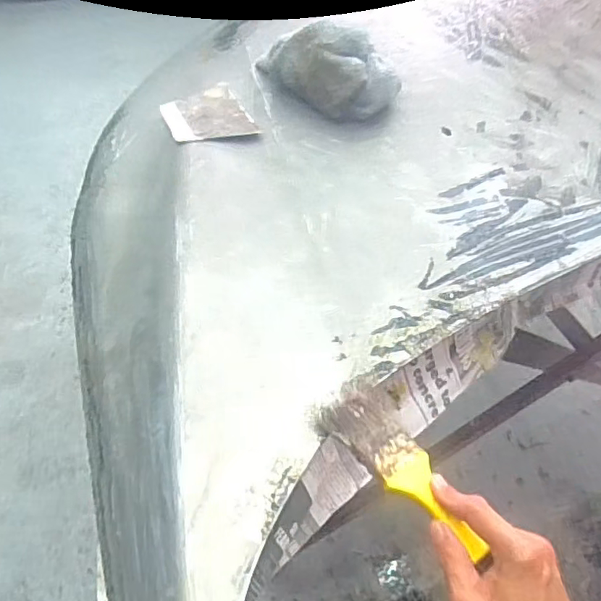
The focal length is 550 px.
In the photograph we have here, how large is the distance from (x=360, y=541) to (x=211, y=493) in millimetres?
992

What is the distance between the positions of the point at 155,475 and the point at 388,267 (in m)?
0.31

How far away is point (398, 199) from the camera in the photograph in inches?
24.65

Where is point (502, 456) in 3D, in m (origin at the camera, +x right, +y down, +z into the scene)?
(0.532, 0.410, 1.434)

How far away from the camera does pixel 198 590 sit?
0.38 m

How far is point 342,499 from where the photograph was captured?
0.51 meters

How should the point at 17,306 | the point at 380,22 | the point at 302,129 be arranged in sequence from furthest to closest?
the point at 17,306, the point at 380,22, the point at 302,129

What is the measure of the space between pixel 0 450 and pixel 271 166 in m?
1.14

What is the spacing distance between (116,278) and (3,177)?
1.58 m

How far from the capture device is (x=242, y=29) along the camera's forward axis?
85.4 cm

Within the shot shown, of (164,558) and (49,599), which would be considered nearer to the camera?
(164,558)

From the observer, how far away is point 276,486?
431mm

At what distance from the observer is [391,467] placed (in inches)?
17.53

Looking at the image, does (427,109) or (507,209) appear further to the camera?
(427,109)

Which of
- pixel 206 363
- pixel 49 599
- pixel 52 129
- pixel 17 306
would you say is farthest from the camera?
pixel 52 129

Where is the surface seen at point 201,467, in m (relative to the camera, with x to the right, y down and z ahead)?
(-0.078, 0.131, 0.429)

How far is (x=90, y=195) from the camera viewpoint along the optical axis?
69.1cm

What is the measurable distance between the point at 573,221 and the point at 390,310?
0.828 feet

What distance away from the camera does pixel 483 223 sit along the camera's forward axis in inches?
24.01

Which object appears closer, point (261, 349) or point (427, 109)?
point (261, 349)

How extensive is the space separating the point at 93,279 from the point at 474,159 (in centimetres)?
47.4

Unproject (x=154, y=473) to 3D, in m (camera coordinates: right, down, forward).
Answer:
(-0.118, 0.141, 0.442)

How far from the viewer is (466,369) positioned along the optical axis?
1.943ft
